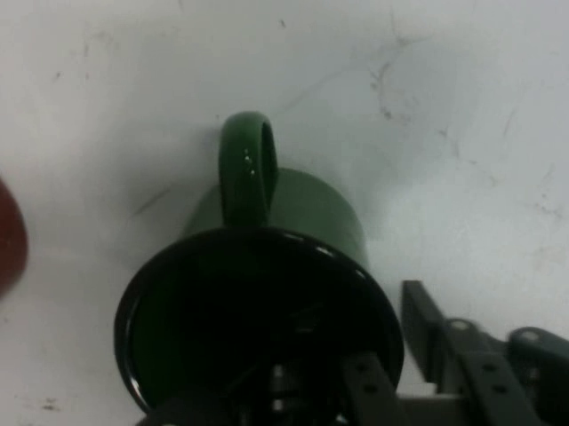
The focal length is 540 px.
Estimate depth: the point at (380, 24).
20.7 centimeters.

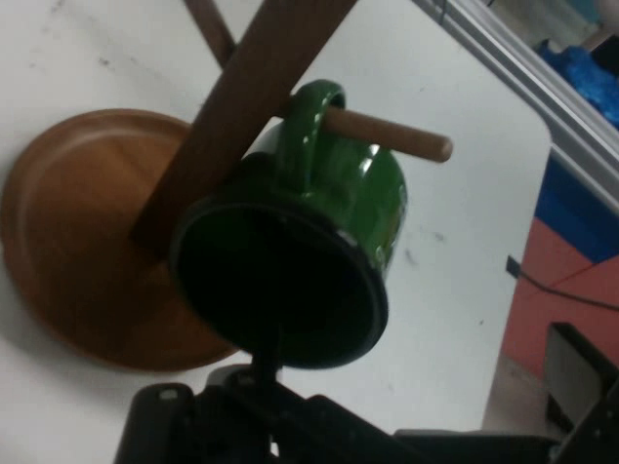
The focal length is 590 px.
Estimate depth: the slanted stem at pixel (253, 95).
21.2 centimeters.

